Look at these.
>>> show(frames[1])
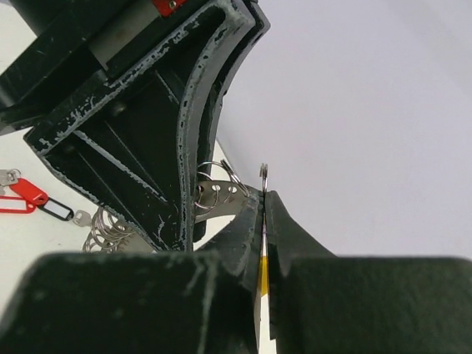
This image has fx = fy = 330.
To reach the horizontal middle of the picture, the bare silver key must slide right.
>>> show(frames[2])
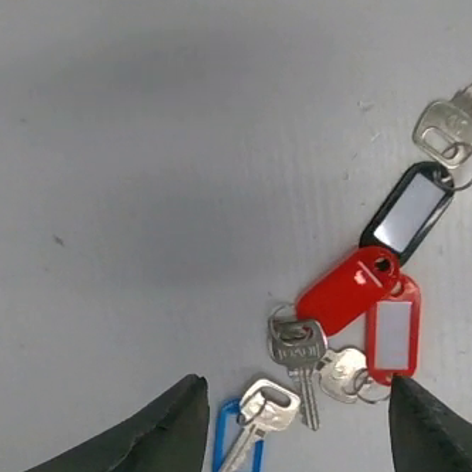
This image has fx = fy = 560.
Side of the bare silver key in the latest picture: right.
